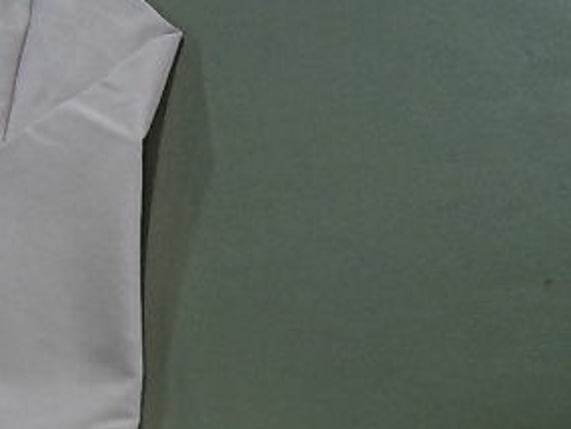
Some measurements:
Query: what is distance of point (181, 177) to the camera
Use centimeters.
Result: ~31.2 centimeters
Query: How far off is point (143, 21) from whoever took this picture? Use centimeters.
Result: ~32.9 centimeters
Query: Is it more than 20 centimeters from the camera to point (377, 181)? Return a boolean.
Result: true
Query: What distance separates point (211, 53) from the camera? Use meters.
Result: ~0.319 meters
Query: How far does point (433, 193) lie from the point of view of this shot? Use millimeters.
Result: ~283 millimeters
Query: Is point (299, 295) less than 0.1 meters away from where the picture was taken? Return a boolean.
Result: false
